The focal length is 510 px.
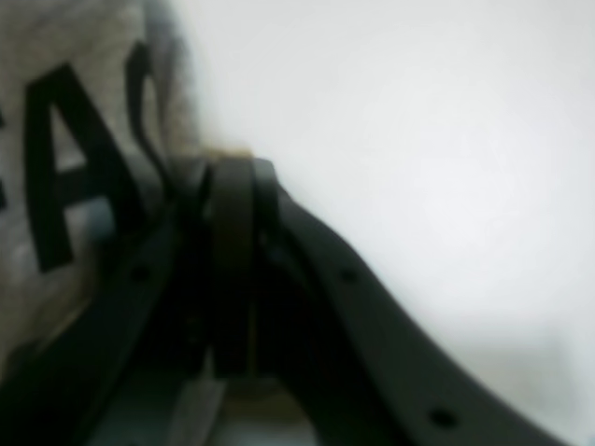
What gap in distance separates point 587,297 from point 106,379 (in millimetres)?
103

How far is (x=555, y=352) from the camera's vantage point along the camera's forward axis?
120mm

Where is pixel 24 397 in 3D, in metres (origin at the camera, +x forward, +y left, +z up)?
(0.057, 0.032, -0.021)

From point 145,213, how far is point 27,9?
0.049 metres

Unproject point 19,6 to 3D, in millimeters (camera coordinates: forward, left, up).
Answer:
(102, 58, 45)

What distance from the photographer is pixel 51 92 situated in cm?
10.4

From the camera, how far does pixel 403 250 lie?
117 mm

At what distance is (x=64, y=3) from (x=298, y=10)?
4.8 centimetres

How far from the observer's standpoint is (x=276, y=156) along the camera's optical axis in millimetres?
114

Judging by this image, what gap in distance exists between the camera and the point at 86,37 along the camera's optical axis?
104 mm

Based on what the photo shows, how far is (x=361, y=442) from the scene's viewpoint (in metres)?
0.068

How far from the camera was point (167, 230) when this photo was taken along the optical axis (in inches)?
3.56

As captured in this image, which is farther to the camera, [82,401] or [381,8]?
[381,8]

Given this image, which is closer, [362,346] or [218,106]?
[362,346]

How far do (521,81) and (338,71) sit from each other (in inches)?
1.44

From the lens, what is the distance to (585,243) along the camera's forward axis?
0.115 metres

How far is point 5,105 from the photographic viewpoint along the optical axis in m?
0.103

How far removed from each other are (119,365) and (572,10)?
106mm

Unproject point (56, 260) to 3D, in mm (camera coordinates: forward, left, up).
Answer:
(108, 54, -8)

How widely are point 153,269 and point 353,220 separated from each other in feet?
0.165

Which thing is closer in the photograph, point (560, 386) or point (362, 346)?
point (362, 346)
